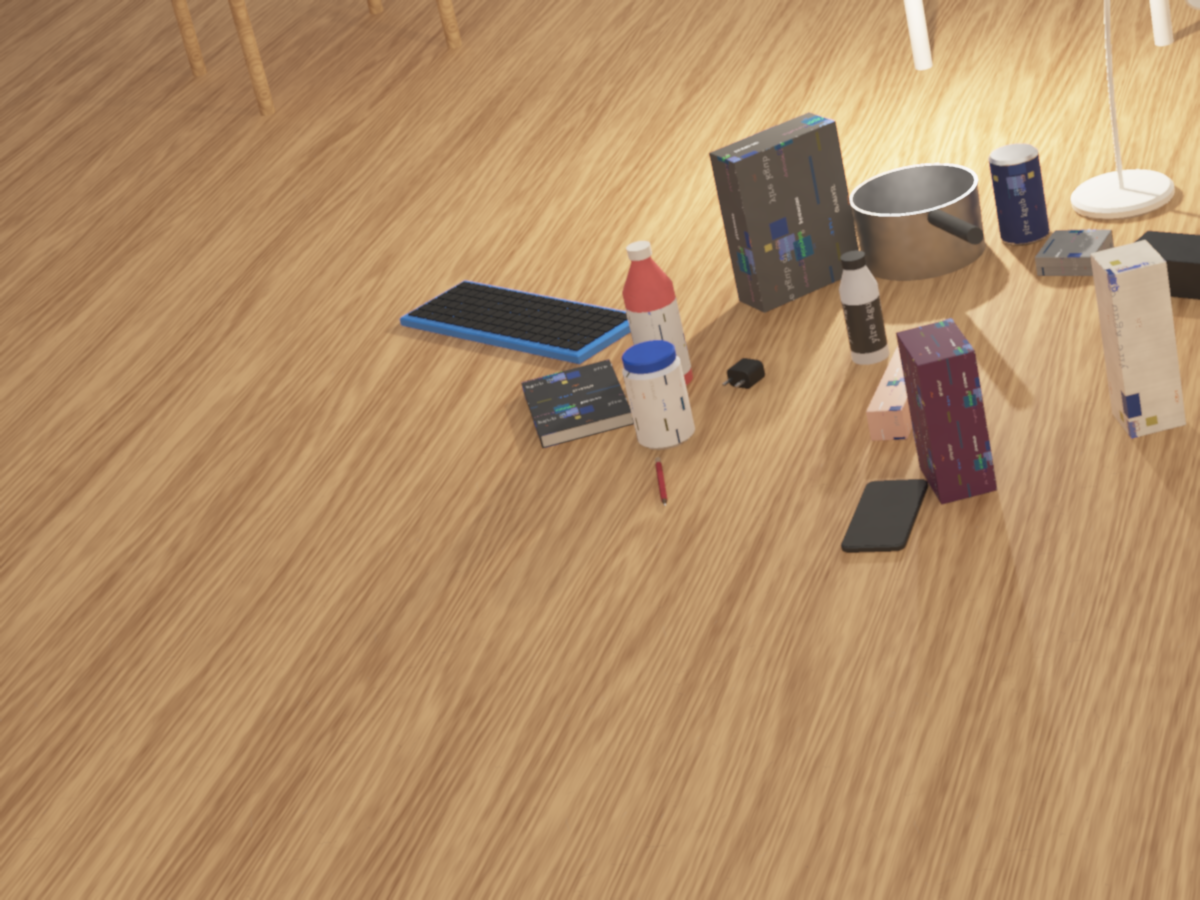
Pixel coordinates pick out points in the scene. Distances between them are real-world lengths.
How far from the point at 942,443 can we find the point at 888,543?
12.9cm

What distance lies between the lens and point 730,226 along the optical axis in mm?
3364

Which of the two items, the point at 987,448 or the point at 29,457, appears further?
the point at 29,457

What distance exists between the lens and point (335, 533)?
10.074 ft

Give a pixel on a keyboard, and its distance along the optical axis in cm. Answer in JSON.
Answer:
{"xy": [520, 321], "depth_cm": 348.3}

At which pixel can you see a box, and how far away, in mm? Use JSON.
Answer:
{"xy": [947, 411], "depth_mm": 2772}

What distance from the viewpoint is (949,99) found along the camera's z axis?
394.6 cm

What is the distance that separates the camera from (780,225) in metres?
3.348

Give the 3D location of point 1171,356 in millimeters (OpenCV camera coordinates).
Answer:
(629, -103, 2825)

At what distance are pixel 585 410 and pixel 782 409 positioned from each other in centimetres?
25.1

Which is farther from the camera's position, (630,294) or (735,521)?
(630,294)

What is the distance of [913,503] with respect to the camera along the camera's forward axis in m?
2.819

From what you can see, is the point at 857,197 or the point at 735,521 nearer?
the point at 735,521

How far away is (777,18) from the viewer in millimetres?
4487

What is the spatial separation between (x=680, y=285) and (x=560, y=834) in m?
1.263

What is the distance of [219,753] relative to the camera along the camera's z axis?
2.674 metres

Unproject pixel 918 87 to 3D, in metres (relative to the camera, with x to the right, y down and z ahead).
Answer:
(0.499, -0.568, 4.023)

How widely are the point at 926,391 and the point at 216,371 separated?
1223 mm

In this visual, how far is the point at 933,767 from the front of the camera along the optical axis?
238.1 centimetres
